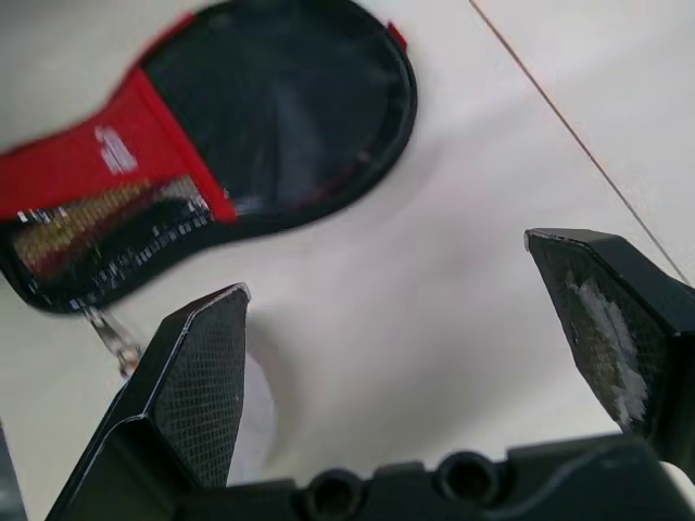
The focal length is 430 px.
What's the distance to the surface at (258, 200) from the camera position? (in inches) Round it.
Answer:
10 inches.
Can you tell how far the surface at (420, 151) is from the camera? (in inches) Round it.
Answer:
12 inches.
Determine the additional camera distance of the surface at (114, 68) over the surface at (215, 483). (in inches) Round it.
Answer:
8 inches.
